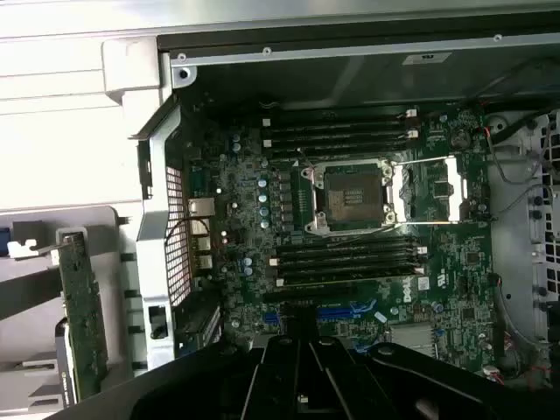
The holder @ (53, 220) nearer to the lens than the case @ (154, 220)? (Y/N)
N.
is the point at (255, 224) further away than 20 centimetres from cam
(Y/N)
Y.
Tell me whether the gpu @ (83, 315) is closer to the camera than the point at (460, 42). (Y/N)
N.
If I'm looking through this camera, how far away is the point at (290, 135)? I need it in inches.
The point at (290, 135) sits about 14 inches away.
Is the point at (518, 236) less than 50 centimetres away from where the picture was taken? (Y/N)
Y.
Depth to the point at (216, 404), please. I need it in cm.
The camera is 9 centimetres from the point at (216, 404).
